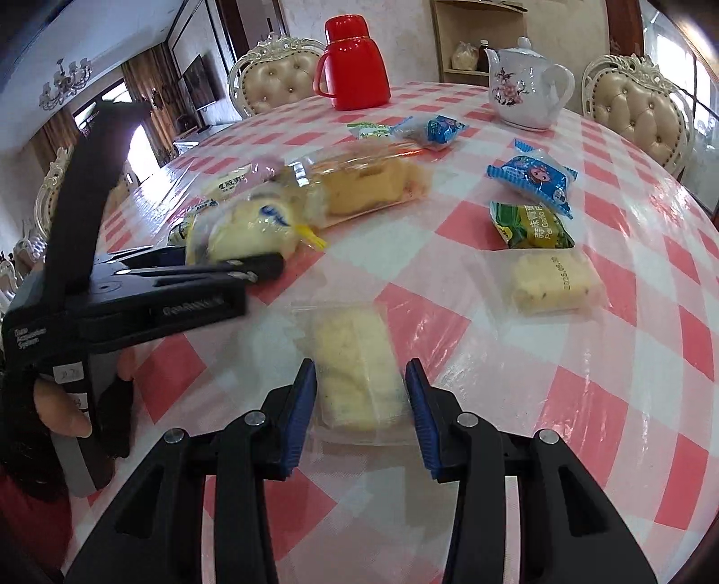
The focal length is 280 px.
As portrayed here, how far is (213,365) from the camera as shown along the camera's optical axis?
149mm

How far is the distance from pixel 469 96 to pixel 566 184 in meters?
0.537

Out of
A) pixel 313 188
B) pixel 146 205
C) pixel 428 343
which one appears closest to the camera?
pixel 428 343

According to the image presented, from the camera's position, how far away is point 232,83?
35.08 inches

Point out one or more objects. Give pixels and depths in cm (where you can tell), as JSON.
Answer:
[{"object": "rectangular clear-wrapped cake", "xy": [354, 373]}, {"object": "checked desk", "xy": [561, 404], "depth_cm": 10.1}]

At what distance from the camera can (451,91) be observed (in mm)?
557

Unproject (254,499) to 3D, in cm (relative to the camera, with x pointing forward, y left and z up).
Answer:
(4.6, 2.4, -4.5)

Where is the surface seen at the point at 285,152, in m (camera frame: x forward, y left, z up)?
(0.367, 0.113, 0.219)

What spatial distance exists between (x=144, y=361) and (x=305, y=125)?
0.512m

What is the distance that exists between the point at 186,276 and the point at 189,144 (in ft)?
12.576

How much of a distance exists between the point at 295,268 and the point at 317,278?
0.022m

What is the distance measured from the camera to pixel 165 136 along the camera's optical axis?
329.9 centimetres

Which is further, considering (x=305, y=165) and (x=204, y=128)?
(x=204, y=128)

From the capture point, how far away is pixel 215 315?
4.30 inches

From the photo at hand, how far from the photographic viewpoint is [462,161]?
265 mm

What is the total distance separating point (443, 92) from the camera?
557mm

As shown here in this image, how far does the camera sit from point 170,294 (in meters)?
0.091

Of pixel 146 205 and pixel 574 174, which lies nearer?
pixel 574 174
